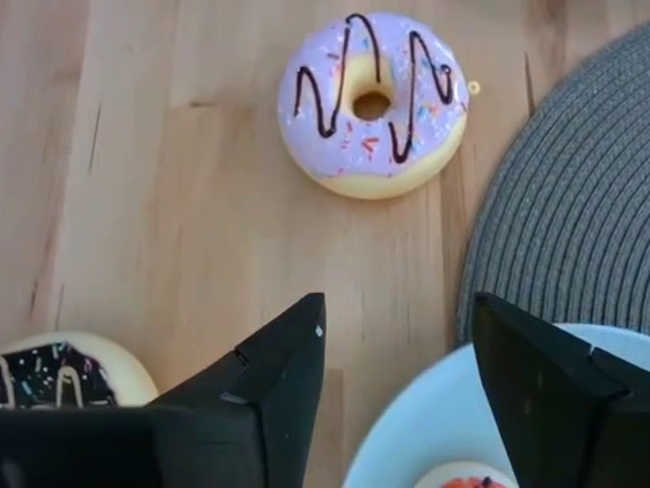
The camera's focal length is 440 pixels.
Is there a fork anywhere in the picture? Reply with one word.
No
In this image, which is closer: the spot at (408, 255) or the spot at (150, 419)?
the spot at (150, 419)
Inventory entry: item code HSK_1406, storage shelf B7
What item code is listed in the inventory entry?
The listed item code is HSK_1406.
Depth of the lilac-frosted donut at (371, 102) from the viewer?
around 205 millimeters
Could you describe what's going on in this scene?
A dark two-fingered gripper reaches over a light wooden surface with a few toy-like donuts around it. One has purple icing with dark zigzag lines, another at the left edge has dark icing, and a third is partly visible on a pale plate. A round grey woven-looking mat sits at the right.
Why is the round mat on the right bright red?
The round mat on the right is actually grey, not red.
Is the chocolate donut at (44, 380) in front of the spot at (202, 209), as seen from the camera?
yes
